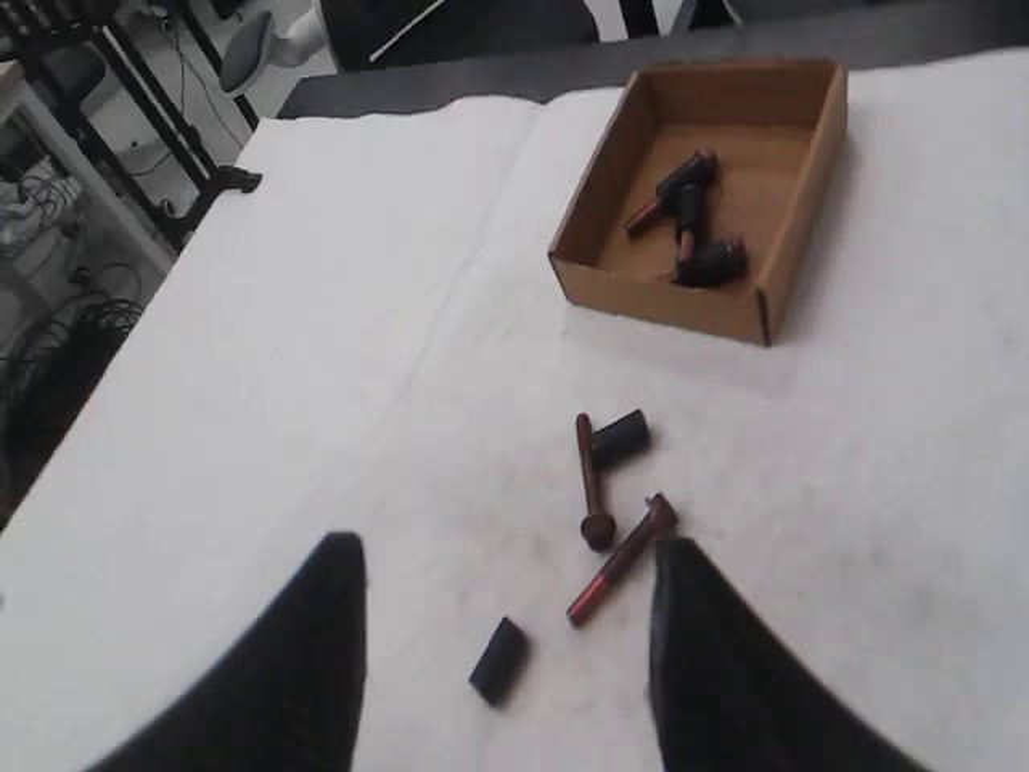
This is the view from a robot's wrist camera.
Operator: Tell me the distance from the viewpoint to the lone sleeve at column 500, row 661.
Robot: The lone sleeve at column 500, row 661 sits about 36.6 cm away.
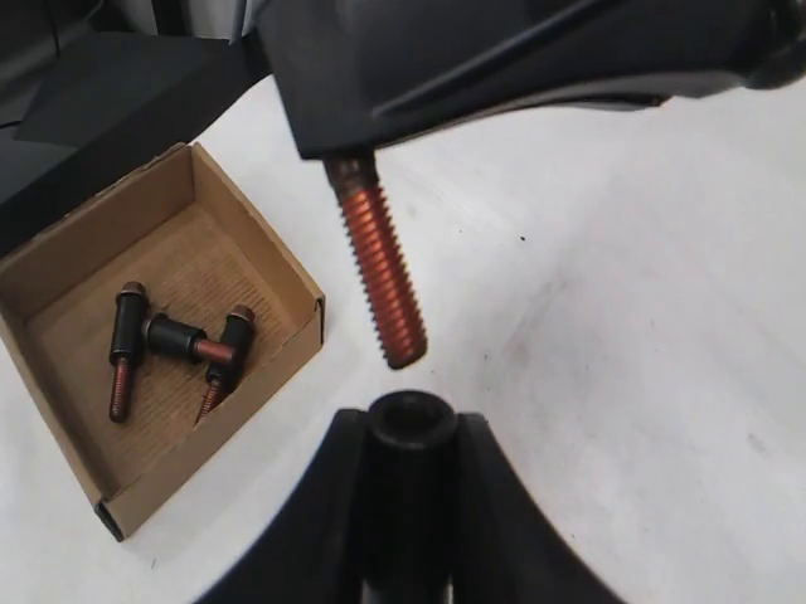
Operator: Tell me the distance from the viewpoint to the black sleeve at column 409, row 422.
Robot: The black sleeve at column 409, row 422 sits about 10.4 cm away.
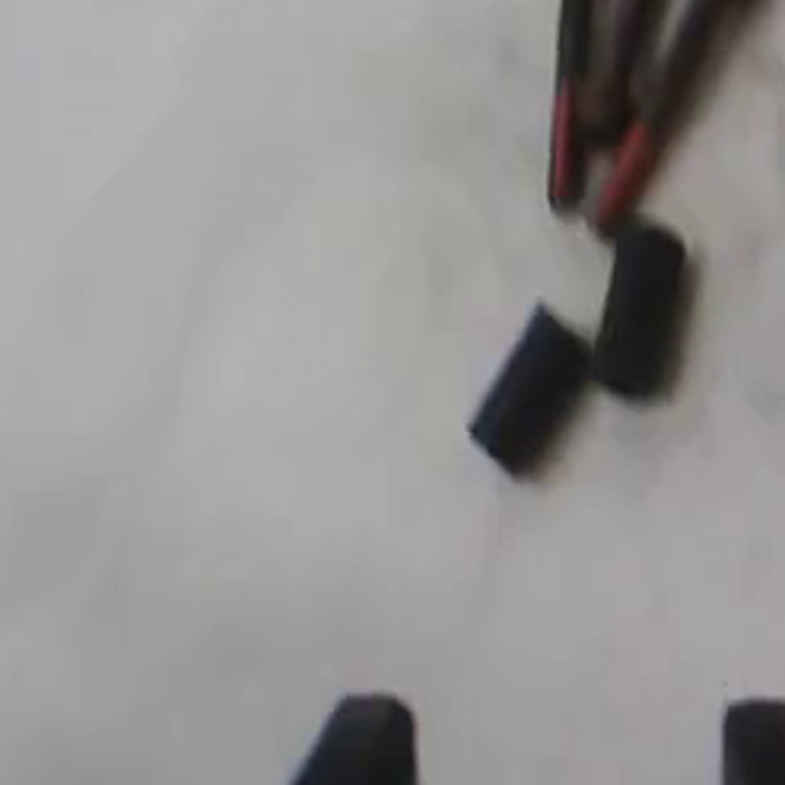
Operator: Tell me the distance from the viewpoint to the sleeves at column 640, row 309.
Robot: The sleeves at column 640, row 309 sits about 34.6 cm away.
